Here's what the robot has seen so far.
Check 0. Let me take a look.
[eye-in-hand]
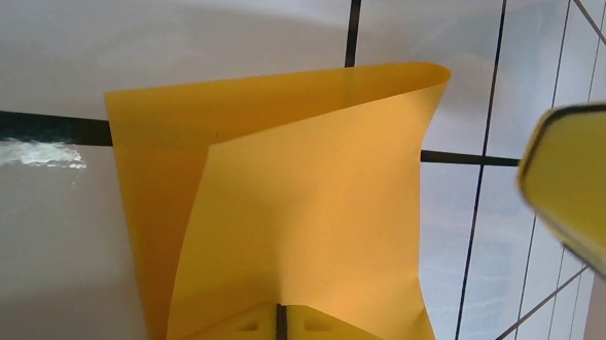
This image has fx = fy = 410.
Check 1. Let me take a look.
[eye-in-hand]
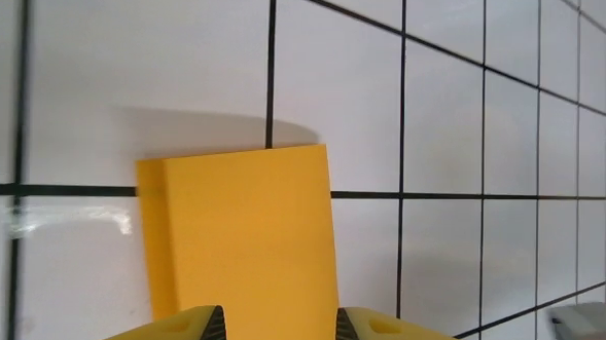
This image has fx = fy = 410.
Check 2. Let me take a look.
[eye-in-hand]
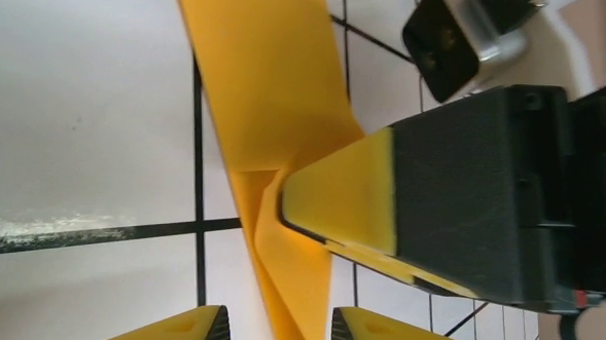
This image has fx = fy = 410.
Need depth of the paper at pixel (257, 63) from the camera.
16.5 cm
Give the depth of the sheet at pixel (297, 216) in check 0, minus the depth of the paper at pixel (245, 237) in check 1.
-8.8 cm
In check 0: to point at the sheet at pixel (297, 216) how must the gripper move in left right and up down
right by 0.4 cm, up by 2.2 cm
